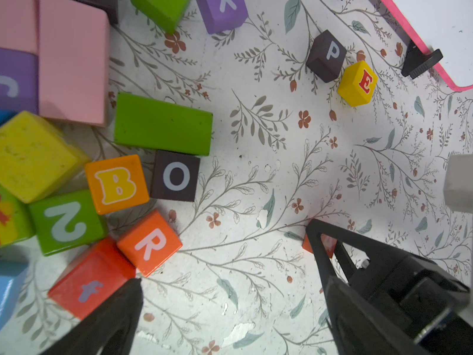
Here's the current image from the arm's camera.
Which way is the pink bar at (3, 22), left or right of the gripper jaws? Left
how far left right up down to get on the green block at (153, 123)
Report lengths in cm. Left 5.6 centimeters and up 5.8 centimeters
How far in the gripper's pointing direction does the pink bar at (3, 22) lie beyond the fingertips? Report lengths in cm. 5.9 centimeters
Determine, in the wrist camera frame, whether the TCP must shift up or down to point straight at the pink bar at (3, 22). Up
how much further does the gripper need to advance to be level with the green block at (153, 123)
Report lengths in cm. 6.7 centimeters
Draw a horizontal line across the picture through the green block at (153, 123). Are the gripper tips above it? No
